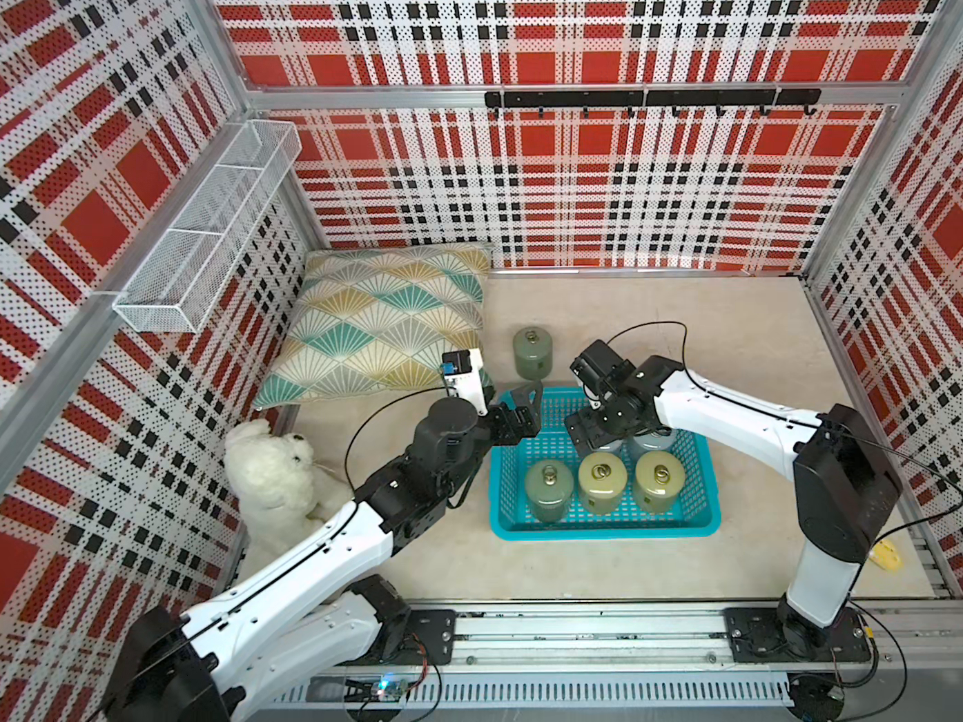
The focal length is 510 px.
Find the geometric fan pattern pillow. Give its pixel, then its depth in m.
(369, 322), 0.934 m
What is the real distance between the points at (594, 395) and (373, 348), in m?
0.43
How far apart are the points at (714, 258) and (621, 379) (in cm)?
69.2
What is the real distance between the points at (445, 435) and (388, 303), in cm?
47.8
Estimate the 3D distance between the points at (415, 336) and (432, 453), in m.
0.40
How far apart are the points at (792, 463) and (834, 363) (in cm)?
71.8
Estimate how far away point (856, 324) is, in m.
1.12
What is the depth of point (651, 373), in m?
0.64
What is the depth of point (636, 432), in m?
0.79
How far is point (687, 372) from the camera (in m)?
0.62
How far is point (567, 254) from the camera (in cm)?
127.4
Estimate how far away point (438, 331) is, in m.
0.94
